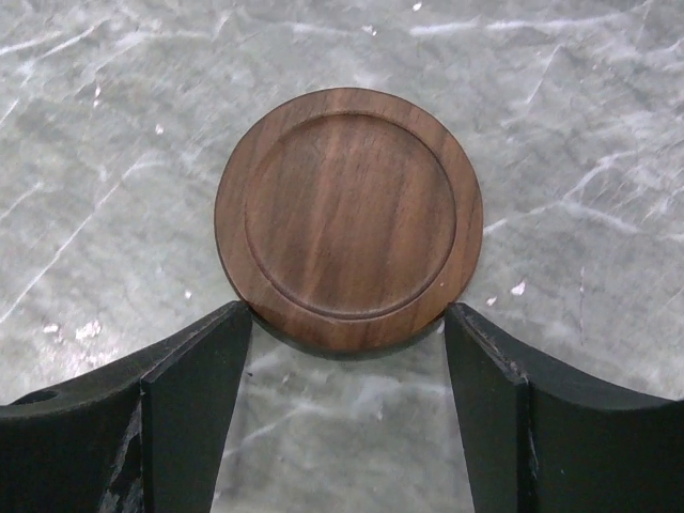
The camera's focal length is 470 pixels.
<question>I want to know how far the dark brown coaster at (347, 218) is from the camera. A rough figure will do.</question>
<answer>15 centimeters</answer>
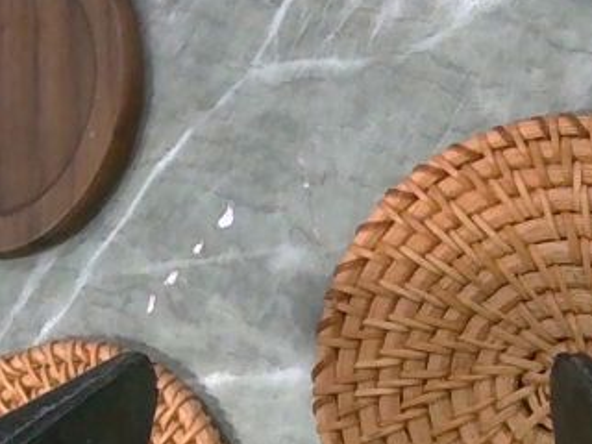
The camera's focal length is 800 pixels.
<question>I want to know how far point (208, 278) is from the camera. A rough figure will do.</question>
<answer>20 centimeters</answer>
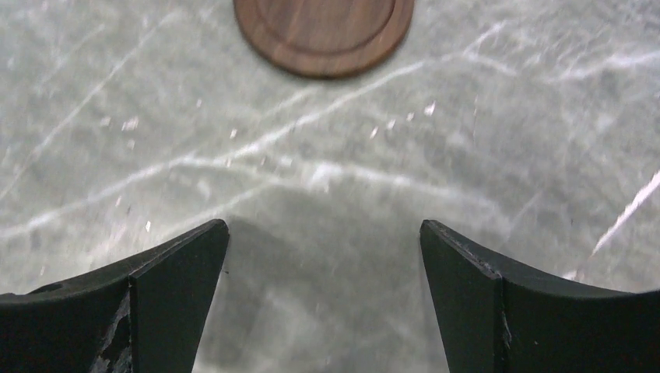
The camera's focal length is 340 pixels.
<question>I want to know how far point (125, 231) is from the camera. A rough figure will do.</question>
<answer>15 centimeters</answer>
